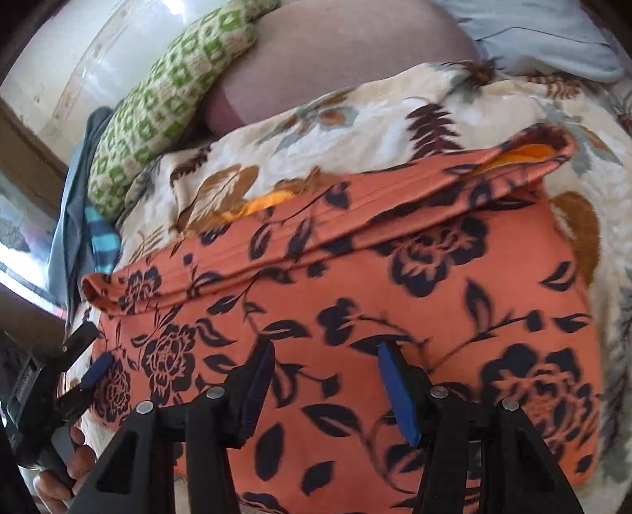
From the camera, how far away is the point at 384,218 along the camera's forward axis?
0.145 m

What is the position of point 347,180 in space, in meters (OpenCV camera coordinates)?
(0.020, -0.050, 0.159)

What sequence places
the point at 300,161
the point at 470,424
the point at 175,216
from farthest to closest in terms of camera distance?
the point at 175,216
the point at 300,161
the point at 470,424

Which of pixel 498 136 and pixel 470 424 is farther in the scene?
pixel 498 136

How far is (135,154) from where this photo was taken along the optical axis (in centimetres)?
36.9

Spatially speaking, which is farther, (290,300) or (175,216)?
(175,216)

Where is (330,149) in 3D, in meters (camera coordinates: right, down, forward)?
(0.016, -0.122, 0.266)

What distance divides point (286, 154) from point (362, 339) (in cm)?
25.1

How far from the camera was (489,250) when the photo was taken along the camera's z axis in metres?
0.120

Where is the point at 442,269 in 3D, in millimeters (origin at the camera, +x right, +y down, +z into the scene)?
(73, 6, 133)

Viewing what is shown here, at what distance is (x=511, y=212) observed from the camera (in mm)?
119

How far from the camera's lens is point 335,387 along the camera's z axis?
122 millimetres

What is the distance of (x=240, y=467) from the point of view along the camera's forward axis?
109mm

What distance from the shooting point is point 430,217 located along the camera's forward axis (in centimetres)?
13.8

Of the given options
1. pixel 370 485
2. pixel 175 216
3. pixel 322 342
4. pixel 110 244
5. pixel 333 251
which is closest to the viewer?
pixel 370 485

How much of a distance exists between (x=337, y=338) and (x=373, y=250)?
0.059 m

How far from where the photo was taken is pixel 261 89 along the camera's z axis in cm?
37.2

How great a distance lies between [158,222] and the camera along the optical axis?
36.9 centimetres

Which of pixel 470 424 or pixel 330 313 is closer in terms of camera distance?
pixel 470 424

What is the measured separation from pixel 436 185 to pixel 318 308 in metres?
0.103

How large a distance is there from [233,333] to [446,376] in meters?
0.139

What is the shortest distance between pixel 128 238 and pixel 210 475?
485 mm

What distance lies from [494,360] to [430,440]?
6.5cm
